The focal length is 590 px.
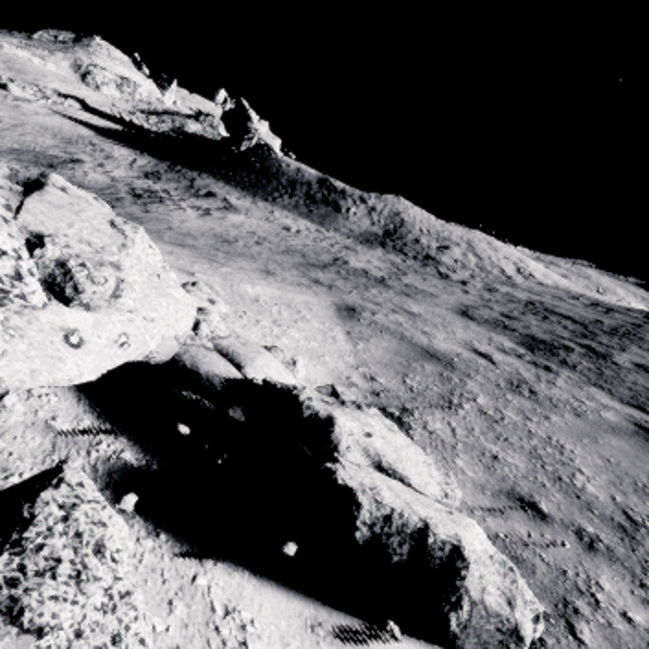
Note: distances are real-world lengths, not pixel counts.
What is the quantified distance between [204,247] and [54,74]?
41982 millimetres

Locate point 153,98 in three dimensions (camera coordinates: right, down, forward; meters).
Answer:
(-15.47, -20.53, 51.73)

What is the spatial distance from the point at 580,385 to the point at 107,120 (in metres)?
38.7

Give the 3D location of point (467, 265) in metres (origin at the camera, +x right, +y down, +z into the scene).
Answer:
(6.09, -2.59, 25.11)

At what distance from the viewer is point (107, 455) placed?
2829 mm

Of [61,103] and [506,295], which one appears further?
[61,103]

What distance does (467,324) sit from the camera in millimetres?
10547

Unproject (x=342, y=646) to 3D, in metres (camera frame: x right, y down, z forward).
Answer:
(0.07, 1.29, 2.45)

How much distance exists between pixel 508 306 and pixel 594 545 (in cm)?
1169

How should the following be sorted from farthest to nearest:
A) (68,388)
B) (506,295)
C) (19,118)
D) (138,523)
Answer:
(19,118)
(506,295)
(68,388)
(138,523)

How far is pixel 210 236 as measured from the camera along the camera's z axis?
1469cm

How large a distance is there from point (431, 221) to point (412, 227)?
295 centimetres

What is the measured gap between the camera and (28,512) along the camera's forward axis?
1.79 m

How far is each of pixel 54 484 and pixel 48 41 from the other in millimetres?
61860

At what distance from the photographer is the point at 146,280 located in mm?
3521

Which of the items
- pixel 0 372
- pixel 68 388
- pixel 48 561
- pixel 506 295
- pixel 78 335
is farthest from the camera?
pixel 506 295

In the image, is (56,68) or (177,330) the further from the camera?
(56,68)

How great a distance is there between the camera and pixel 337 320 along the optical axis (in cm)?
774

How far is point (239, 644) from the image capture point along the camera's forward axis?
7.23 ft

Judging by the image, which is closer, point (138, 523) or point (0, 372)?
point (0, 372)

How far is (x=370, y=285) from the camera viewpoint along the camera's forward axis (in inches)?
503

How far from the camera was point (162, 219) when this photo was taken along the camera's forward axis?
15.6 m

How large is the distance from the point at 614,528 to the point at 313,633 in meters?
2.80
